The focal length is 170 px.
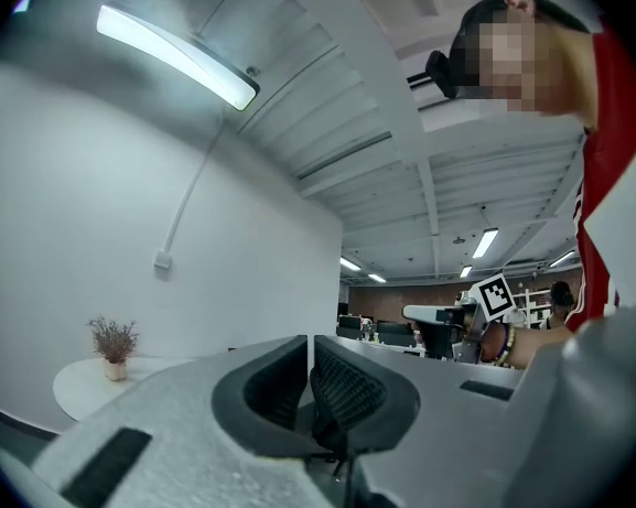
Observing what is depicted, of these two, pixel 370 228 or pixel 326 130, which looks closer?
pixel 326 130

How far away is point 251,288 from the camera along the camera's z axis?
1272 millimetres

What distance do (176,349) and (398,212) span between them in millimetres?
2894

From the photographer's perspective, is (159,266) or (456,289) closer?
(159,266)

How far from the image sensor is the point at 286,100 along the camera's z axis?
3.279 ft

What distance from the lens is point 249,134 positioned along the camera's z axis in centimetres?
130.9

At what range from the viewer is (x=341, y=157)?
152.6 centimetres

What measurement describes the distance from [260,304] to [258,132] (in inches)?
61.75

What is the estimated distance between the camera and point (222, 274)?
1090 millimetres

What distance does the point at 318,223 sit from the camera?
2114mm

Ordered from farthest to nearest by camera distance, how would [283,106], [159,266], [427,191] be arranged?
[427,191] > [283,106] > [159,266]

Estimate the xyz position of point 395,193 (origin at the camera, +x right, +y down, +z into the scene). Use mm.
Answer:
(983, -767, 1944)

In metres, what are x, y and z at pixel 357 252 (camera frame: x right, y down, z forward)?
(1.016, -0.028, 4.194)

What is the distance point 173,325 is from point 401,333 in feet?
12.66

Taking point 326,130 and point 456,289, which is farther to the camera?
point 456,289

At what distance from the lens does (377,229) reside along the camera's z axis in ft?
9.51

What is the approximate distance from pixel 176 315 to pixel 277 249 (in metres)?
0.98

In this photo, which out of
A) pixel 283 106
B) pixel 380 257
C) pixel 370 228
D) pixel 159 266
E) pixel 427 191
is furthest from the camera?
pixel 380 257

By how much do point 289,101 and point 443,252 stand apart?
13.755ft

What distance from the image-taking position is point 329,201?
2297 millimetres

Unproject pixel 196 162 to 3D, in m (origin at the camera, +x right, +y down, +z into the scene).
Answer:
(-0.903, -0.691, 0.974)

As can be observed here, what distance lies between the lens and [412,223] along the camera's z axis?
2.51 meters

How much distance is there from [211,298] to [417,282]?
563.5cm
